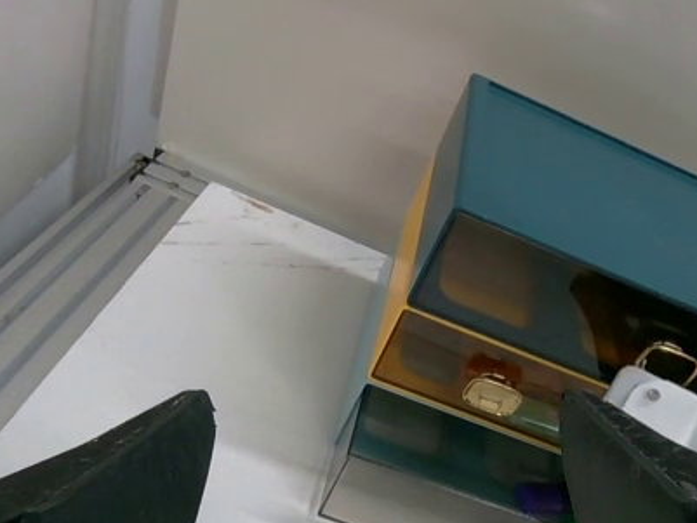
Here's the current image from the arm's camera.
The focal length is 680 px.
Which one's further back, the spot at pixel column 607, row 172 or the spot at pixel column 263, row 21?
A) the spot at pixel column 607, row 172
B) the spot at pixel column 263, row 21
B)

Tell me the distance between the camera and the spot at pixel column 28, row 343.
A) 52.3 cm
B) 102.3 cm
A)

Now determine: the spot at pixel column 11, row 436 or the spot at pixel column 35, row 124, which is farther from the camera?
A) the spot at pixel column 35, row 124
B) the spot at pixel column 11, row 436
A)

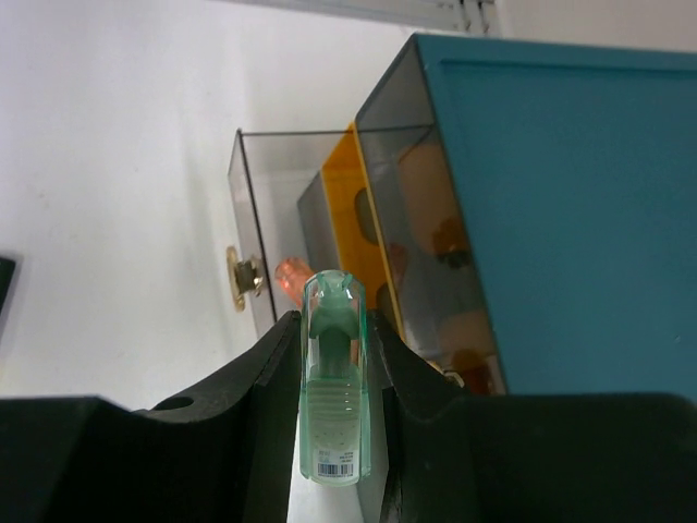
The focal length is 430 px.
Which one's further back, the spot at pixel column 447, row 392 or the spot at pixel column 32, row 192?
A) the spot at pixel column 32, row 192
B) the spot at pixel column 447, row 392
A)

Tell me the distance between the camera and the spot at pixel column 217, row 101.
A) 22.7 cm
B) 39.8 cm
B)

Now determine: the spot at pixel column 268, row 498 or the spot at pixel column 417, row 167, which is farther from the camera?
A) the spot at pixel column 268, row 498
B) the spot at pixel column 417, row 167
B)

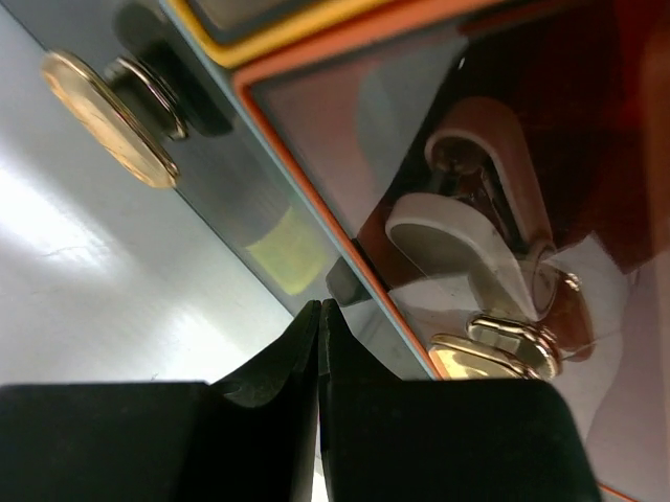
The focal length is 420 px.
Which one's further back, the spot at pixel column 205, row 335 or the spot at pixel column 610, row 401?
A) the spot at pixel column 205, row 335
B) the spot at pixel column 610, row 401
A)

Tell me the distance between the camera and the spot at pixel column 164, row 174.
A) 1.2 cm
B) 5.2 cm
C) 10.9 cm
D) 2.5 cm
C)

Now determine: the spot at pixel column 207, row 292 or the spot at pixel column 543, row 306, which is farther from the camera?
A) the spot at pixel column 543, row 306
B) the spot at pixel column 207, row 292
B)

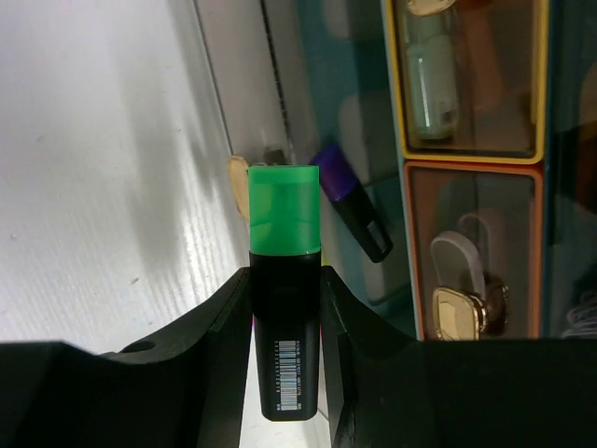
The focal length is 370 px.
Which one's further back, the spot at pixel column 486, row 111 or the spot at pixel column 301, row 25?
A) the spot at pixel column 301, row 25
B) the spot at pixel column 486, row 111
A)

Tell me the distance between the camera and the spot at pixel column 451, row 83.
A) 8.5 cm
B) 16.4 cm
B)

